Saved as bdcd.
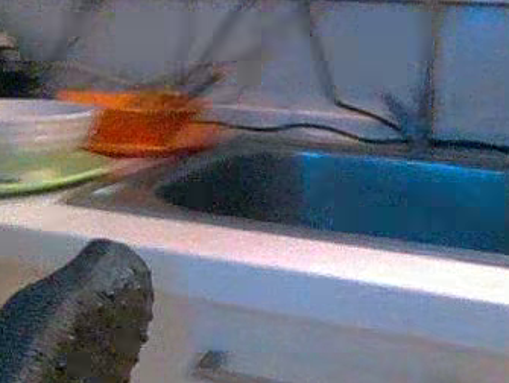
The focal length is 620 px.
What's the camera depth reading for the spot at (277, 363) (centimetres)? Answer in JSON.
{"value_cm": 43.6}
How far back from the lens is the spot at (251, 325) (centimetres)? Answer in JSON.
{"value_cm": 43.6}
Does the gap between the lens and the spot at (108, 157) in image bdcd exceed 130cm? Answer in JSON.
{"value": false}
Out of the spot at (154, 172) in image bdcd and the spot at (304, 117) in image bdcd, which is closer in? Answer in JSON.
{"value": "spot at (154, 172) in image bdcd"}
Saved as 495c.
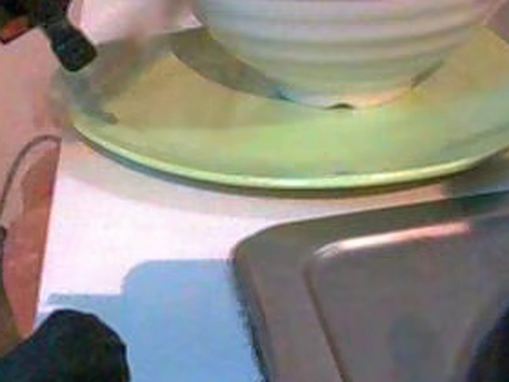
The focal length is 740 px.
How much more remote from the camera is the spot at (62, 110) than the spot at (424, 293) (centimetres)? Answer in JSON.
{"value_cm": 13.7}
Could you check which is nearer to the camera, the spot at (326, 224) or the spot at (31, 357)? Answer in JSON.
{"value": "spot at (31, 357)"}
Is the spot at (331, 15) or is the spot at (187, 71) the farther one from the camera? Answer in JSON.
{"value": "spot at (187, 71)"}
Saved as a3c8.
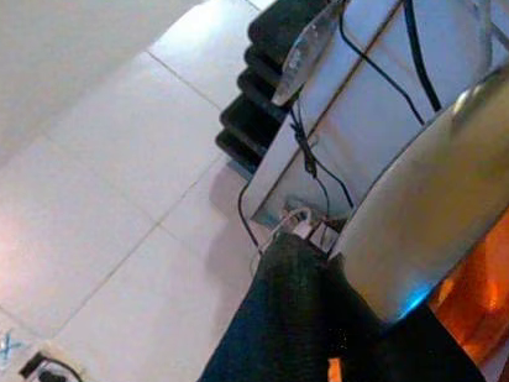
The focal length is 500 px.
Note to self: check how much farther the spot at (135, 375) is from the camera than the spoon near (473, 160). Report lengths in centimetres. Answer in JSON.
{"value_cm": 76.6}
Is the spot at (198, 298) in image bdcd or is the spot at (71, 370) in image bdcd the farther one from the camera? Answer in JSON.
{"value": "spot at (198, 298) in image bdcd"}
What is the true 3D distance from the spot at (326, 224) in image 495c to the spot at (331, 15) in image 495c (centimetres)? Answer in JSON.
{"value_cm": 7.9}
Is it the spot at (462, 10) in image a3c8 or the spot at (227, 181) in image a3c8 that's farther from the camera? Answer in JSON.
{"value": "spot at (227, 181) in image a3c8"}
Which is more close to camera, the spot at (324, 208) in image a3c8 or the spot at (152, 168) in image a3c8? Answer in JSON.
{"value": "spot at (324, 208) in image a3c8"}
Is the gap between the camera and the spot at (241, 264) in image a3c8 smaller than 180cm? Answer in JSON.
{"value": true}
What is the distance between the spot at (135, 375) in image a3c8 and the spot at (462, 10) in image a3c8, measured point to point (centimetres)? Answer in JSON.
{"value_cm": 72.7}
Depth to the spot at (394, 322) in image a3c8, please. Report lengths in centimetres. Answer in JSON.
{"value_cm": 6.9}
